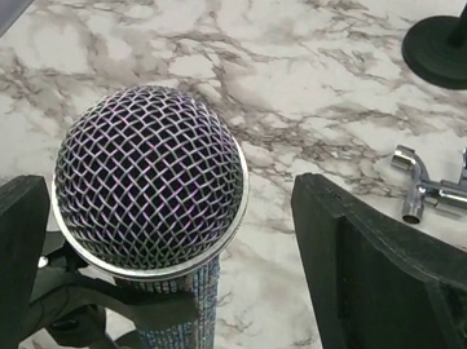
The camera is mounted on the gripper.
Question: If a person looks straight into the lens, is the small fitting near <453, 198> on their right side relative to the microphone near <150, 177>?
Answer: no

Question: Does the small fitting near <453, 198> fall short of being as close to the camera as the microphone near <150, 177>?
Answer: yes

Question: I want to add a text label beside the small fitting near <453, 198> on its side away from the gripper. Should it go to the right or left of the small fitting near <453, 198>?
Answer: right

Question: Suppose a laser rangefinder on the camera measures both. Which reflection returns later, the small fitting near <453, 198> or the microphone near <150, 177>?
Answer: the small fitting

